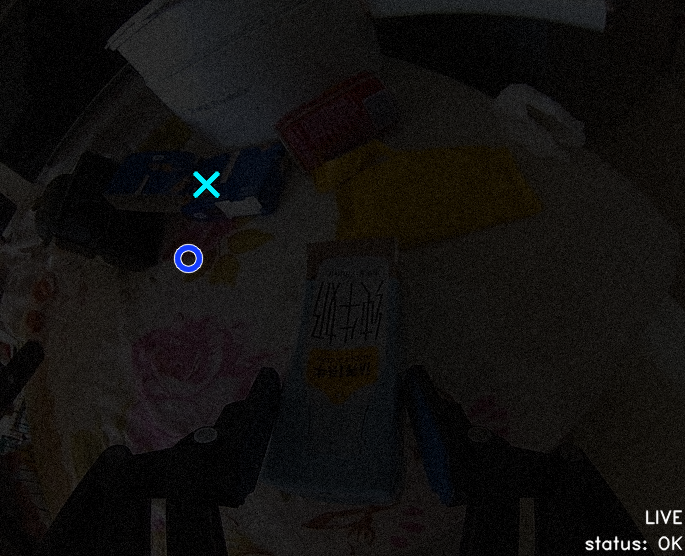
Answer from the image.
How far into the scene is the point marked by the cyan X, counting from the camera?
That's 9.6 inches.
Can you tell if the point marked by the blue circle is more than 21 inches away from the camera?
no
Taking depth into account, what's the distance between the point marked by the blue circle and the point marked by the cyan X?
Best guess: 2.7 inches.
